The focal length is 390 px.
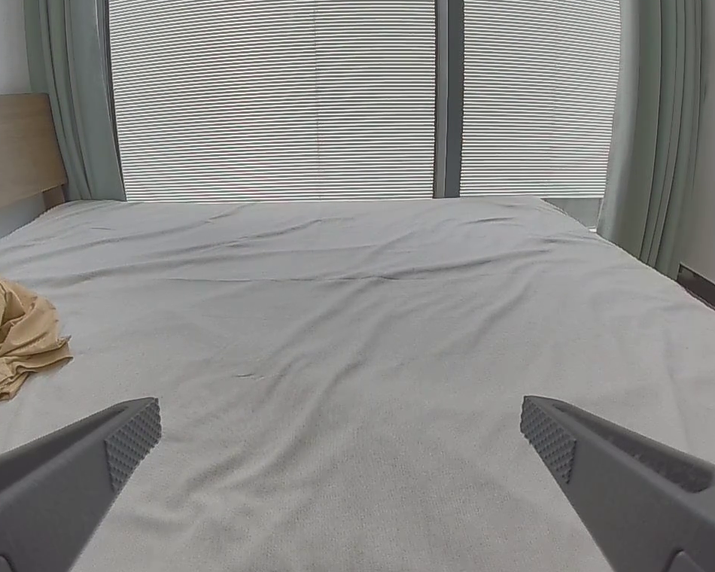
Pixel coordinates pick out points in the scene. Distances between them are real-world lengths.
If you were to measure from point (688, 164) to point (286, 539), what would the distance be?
1888mm

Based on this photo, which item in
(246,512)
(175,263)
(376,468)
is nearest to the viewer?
(246,512)

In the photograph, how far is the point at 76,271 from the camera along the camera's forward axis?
32.55 inches

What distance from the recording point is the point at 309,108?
142.9cm

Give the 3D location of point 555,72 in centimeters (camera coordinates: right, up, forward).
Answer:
(80.2, 80.9, 129.8)

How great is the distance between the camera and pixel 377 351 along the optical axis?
620 millimetres

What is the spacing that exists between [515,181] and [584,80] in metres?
0.51

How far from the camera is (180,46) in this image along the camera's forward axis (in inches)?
50.17

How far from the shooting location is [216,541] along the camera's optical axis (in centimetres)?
34.2

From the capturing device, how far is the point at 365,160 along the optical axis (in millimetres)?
1540

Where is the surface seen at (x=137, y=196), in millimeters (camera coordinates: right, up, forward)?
(-972, 367, 1532)

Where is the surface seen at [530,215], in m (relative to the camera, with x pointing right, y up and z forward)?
(0.589, 0.223, 1.252)

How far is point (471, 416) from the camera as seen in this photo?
486 mm

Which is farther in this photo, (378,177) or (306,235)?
(378,177)

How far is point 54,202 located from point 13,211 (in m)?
0.25

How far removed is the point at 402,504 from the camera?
1.254 ft

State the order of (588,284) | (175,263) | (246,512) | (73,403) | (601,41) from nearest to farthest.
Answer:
(246,512), (73,403), (588,284), (175,263), (601,41)

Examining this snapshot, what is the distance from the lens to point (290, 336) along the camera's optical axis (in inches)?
25.78

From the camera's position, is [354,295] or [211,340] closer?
[211,340]

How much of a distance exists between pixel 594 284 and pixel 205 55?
1536mm

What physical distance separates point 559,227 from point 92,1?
1883 millimetres

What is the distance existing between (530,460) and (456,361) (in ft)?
0.66
